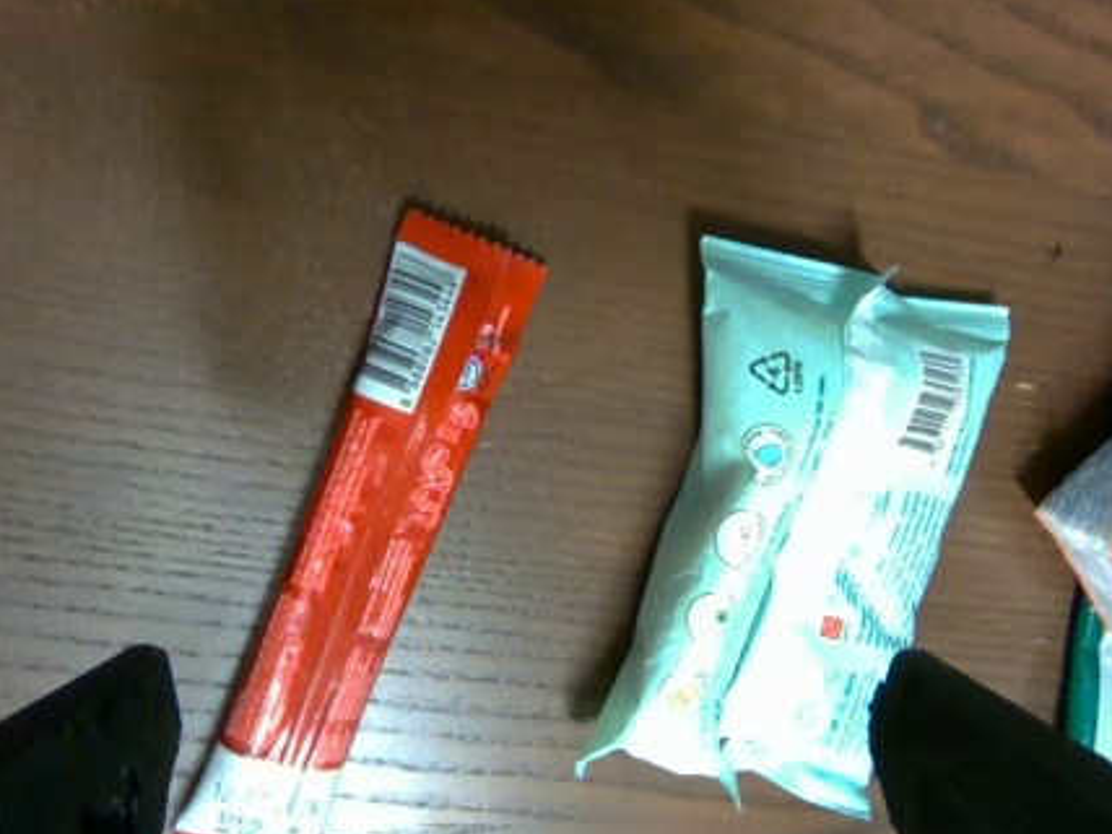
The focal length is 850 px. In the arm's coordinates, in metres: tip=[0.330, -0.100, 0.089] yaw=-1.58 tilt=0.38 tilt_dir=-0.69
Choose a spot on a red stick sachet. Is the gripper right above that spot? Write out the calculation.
Red stick sachet: pixel (372, 554)
Going straight down, the gripper lands at: (411, 487)
Gap right in the picture ~ -0.009 m
Gap up in the picture ~ -0.015 m
Picture right, in the arm's axes = (cos(yaw), sin(yaw)) = (cos(-1.58), sin(-1.58)) = (-0.009, -1.000)
Picture up, in the arm's axes = (-sin(yaw), cos(yaw)) = (1.000, -0.009)
Move = gap right * picture right + gap up * picture up = -0.009 * (-0.009, -1.000) + (-0.015) * (1.000, -0.009) = (-0.015, 0.009) m
New position = tip + move = (0.330, -0.100) + (-0.015, 0.009) = (0.315, -0.091) m
Length of the move = sqrt((-0.015)**2 + 0.009**2) = 0.017 m
Lined up (within 0.02 m)? 0.017 < 0.02, so yes
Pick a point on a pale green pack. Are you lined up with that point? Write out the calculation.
Pale green pack: pixel (809, 554)
Going straight down, the gripper lands at: (411, 487)
Gap right in the picture ~ 0.088 m
Gap up in the picture ~ -0.017 m
Picture right, in the arm's axes = (cos(yaw), sin(yaw)) = (cos(-1.58), sin(-1.58)) = (-0.009, -1.000)
Picture up, in the arm's axes = (-sin(yaw), cos(yaw)) = (1.000, -0.009)
Move = gap right * picture right + gap up * picture up = 0.088 * (-0.009, -1.000) + (-0.017) * (1.000, -0.009) = (-0.018, -0.088) m
New position = tip + move = (0.330, -0.100) + (-0.018, -0.088) = (0.312, -0.188) m
Length of the move = sqrt((-0.018)**2 + (-0.088)**2) = 0.090 m
Lined up (within 0.02 m)? 0.090 >= 0.02, so no
